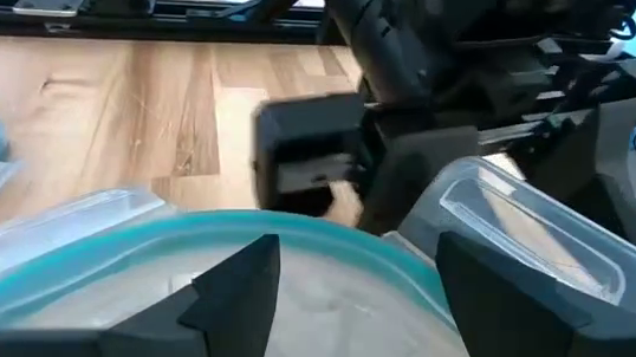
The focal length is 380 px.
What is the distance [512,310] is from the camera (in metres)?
0.071

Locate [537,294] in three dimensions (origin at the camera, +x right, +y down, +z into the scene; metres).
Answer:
(0.040, 0.021, 0.067)

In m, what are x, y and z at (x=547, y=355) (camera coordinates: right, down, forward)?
(0.038, 0.030, 0.062)

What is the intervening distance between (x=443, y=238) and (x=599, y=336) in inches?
2.12

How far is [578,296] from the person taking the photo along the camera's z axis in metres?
0.067

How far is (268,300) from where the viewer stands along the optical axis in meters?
0.092

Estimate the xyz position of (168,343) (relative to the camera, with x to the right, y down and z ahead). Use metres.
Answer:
(-0.018, 0.020, 0.047)

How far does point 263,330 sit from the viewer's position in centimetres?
8.8

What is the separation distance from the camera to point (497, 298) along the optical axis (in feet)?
0.250

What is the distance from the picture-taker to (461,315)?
9.2cm

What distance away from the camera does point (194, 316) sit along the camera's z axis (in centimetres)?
6.1

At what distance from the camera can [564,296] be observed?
67 millimetres

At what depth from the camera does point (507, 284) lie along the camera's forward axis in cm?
7.3
